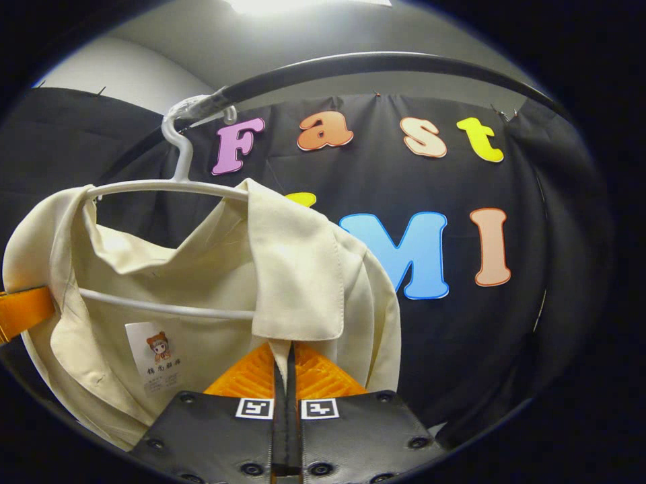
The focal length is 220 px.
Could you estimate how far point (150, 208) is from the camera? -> 74.7 centimetres
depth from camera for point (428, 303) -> 61.8 centimetres
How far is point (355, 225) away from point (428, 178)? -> 34.0 centimetres
